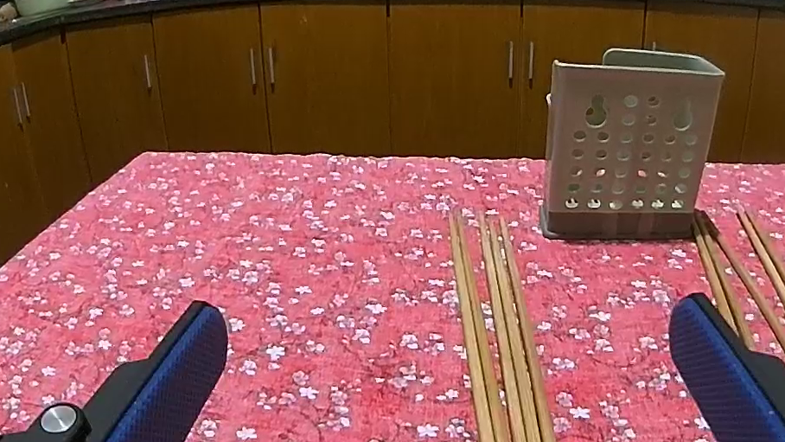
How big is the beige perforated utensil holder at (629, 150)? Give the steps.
Actual size ~ 15.8 cm
Edge pixels: (624, 239), (640, 49)
Size in the image = sqrt((640 - 624)**2 + (239 - 49)**2) = 191 px
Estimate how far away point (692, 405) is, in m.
0.246
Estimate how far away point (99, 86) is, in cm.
150.3
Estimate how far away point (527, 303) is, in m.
0.343
